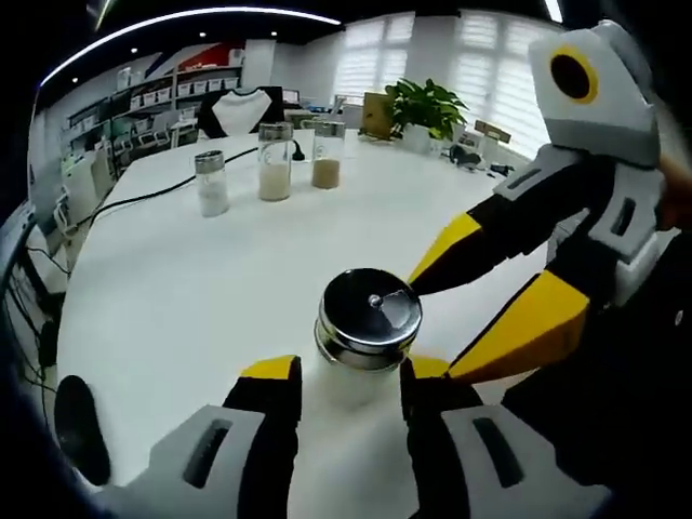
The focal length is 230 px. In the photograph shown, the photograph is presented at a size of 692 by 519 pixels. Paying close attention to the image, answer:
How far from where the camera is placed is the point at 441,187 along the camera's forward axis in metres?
0.534

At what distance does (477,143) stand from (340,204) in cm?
175.2

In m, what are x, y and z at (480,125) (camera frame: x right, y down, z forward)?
(1.022, -1.062, 1.402)

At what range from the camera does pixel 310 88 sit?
3.715 metres

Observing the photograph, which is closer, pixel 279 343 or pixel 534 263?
pixel 279 343

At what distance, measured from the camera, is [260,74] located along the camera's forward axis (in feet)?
10.566

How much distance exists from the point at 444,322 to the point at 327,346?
145 millimetres

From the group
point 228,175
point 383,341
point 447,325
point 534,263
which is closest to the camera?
point 383,341

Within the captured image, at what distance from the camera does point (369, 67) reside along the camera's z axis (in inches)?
102.60

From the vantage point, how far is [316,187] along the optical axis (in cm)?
40.2

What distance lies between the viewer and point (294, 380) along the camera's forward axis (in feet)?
0.277

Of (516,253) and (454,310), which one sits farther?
(454,310)

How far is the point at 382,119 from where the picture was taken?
1013 mm

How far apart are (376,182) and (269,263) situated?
333 millimetres

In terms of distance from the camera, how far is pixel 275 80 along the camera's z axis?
356.9 centimetres

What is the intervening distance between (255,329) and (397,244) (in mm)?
197

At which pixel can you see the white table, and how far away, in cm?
(195, 281), 18.5 cm

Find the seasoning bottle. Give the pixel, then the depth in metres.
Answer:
(368,320), 0.085 metres

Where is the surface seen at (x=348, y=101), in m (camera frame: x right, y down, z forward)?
(-0.090, -2.659, 3.211)
